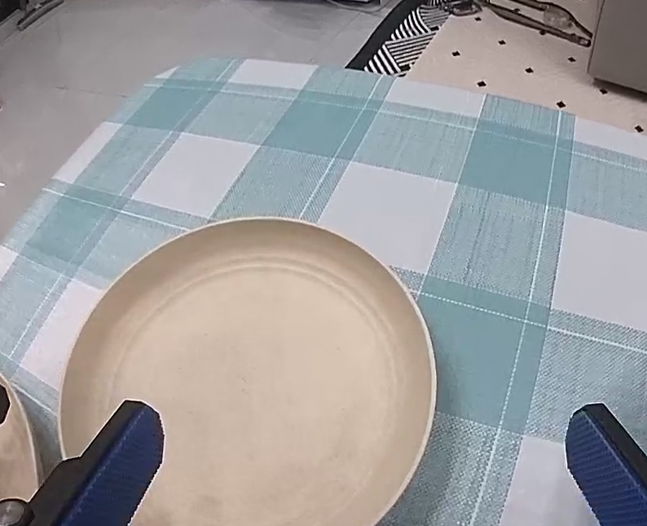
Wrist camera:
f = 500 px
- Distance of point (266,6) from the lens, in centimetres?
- Approximately 150 centimetres.
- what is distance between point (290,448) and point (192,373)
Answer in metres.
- Approximately 0.07 metres.
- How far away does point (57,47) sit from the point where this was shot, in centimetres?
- Approximately 166 centimetres.
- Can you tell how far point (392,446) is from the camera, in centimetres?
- Approximately 22 centimetres.
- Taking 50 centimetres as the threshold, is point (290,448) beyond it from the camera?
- No.
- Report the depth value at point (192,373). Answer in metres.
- Approximately 0.27 metres.
